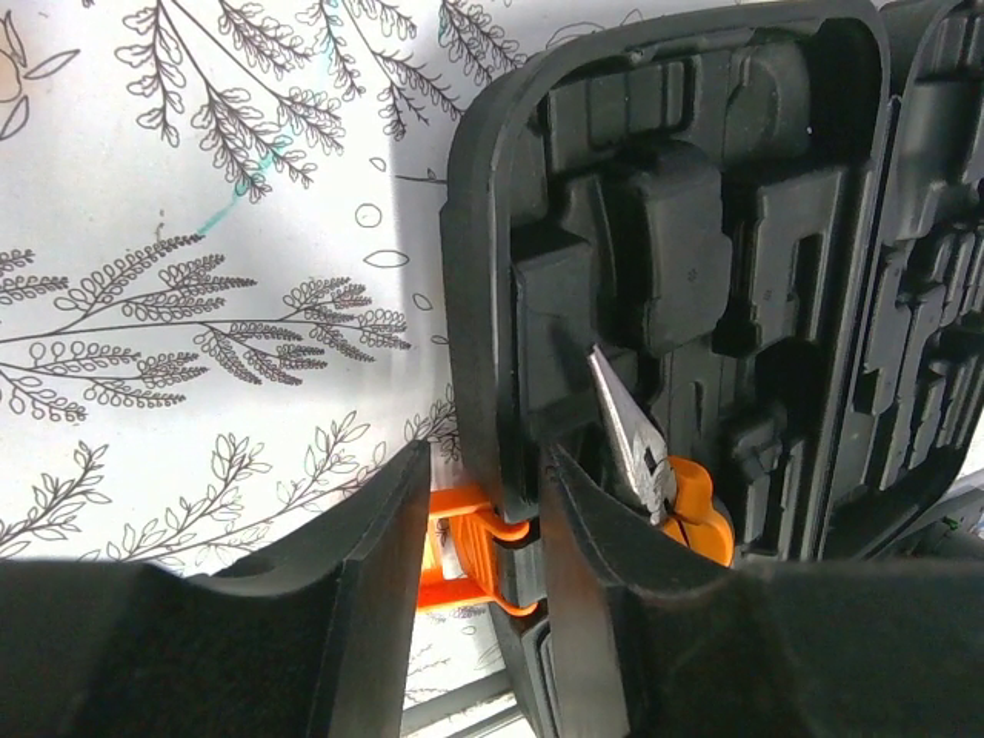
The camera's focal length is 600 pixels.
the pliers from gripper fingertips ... 5.9 cm
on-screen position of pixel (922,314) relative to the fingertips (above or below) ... above
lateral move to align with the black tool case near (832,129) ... 11.0 cm to the right
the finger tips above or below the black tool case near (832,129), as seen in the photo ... below
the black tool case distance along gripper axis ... 9.8 cm
